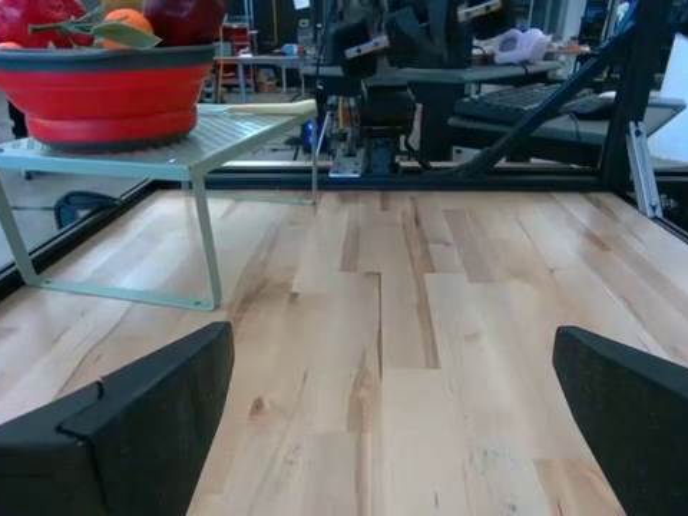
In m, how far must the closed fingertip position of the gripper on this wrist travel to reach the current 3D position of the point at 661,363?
0.053

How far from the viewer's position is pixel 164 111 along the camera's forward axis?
1.422 ft

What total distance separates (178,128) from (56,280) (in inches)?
9.31

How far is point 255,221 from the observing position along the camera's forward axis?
2.106 ft

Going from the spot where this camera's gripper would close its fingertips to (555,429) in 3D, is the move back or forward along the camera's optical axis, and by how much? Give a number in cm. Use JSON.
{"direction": "forward", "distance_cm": 22.9}

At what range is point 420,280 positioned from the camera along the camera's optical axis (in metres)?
0.517

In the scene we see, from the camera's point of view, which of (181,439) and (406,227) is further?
(406,227)

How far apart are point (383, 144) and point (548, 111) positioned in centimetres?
27.3

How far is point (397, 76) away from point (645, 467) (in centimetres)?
70.7

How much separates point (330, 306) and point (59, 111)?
0.987 feet

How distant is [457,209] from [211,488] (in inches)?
19.47

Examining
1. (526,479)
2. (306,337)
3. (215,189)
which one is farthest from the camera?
(215,189)

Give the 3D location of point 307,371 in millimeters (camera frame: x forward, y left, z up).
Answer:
(396, 31, -97)

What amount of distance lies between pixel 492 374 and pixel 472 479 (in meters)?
0.106

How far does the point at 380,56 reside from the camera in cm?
67.1

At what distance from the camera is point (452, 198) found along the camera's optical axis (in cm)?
71.0

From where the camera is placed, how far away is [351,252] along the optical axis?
1.861ft

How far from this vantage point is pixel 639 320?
450 mm

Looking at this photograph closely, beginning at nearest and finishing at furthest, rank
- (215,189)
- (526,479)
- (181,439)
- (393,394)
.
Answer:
(181,439) < (526,479) < (393,394) < (215,189)

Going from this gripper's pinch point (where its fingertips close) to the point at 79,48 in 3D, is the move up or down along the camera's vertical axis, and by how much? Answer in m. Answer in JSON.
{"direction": "up", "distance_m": 0.202}

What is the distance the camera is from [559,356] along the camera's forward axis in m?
0.105

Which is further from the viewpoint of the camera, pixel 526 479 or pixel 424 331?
pixel 424 331

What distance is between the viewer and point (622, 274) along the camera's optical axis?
0.520 meters

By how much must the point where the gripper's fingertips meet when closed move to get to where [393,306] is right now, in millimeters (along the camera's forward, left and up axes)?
(366, -38, -29)

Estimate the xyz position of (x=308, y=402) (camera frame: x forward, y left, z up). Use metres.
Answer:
(0.367, 0.028, -0.114)

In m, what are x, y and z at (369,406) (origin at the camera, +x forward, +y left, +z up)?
(0.361, -0.020, -0.116)

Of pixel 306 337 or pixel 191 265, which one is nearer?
pixel 306 337
